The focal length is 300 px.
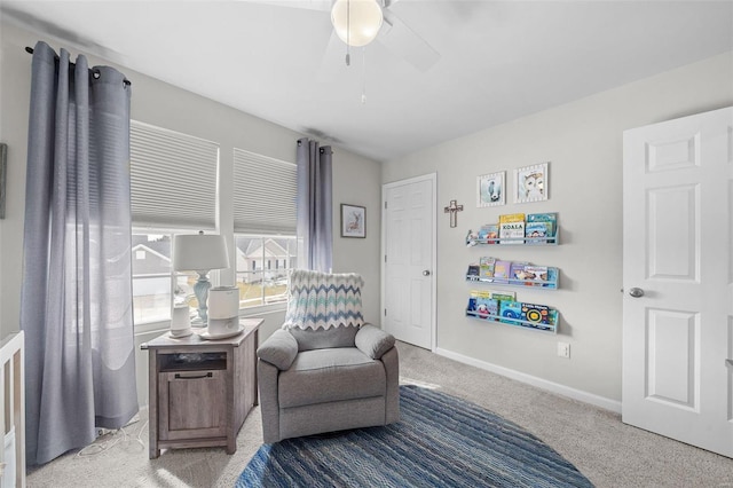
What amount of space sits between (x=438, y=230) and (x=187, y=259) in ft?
8.10

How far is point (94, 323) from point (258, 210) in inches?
57.1

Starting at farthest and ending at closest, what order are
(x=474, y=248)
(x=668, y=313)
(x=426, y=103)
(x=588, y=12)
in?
(x=474, y=248), (x=426, y=103), (x=668, y=313), (x=588, y=12)

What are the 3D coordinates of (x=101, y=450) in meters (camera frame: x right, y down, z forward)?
(-1.55, 1.21, 1.75)

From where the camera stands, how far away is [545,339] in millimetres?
2580

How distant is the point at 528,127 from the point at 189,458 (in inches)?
137

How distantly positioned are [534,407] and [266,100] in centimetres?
321

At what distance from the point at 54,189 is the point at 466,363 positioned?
3.48 m

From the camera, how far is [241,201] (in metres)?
2.72

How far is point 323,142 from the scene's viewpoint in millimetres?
3369

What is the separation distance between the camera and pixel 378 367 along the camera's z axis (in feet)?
6.26

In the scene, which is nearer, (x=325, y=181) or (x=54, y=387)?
(x=54, y=387)

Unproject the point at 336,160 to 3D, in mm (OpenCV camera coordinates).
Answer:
(-355, -970, 3504)

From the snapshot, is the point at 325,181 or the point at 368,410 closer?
the point at 368,410

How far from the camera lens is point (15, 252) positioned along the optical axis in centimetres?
168

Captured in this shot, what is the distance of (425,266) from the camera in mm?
3504

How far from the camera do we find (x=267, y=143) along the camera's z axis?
288 cm

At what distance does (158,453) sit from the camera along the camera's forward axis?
67.2 inches

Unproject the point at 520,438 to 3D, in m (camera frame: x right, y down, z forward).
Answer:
(0.97, 1.22, 1.89)

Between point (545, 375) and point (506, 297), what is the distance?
0.71 meters

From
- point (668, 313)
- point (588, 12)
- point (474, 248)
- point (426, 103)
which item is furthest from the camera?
point (474, 248)

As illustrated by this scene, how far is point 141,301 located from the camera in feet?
7.23
